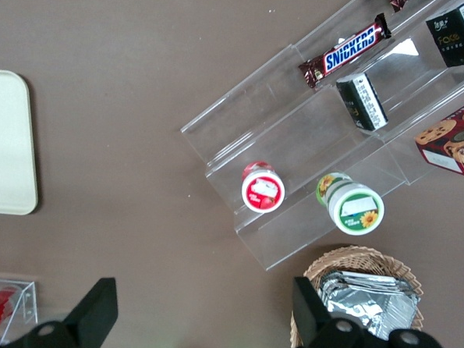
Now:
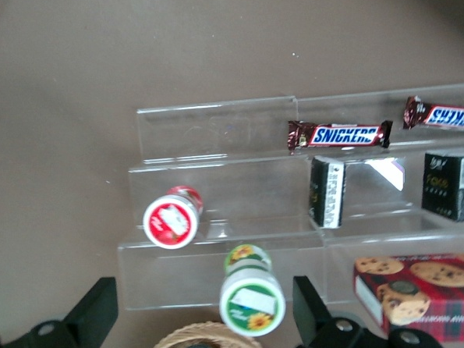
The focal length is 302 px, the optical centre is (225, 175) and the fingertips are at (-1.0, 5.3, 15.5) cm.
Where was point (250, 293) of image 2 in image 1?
[351, 203]
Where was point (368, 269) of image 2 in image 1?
[429, 139]
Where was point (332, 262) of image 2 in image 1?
[397, 151]
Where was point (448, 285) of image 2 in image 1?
out of view
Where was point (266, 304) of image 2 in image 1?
[367, 204]
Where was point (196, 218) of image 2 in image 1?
[279, 178]
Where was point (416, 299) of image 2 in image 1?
out of view
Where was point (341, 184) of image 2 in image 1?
[370, 89]
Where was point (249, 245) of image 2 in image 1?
[327, 175]
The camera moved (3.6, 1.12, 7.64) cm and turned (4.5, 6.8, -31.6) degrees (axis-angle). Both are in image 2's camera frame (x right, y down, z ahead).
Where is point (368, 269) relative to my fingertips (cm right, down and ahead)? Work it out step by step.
Same point in image 1: (429, 139)
Lens distortion: small
Without the rotation = (429, 139) rotated by (-4.5, -6.8, 31.6) degrees = (367, 259)
Parallax in y = 259 - 269 = -10 px
Pixels from centre = 259 - 175 = 84 px
Depth = (focal length · move down - pixels from centre · move ahead) / parallax = (302 · 1.12 - 84 · 7.64) / (-10) = (338.24 - 641.76) / (-10) = -303.52 / (-10) = 30.4 cm
Right of the camera ≈ 14.6 cm
Down from the camera ≈ 9.5 cm
Offset = (right, down, depth) - fingertips = (14.6, 9.5, 30.4) - (-1.0, 5.3, 15.5) = (15.6, 4.2, 14.9) cm
Between the fingers? no
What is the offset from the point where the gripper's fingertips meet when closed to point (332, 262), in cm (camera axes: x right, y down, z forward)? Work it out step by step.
Same point in image 1: (397, 151)
Lens distortion: small
Without the rotation = (397, 151) rotated by (-4.5, -6.8, 31.6) degrees = (337, 254)
Parallax in y = 254 - 262 = -8 px, too small to triangulate
Estimated depth ≈ 34.0 cm
Right of the camera ≈ 12.2 cm
Down from the camera ≈ 9.8 cm
Offset = (right, down, depth) - fingertips = (12.2, 9.8, 34.0) - (-1.0, 5.3, 15.5) = (13.2, 4.5, 18.5) cm
Between the fingers? no
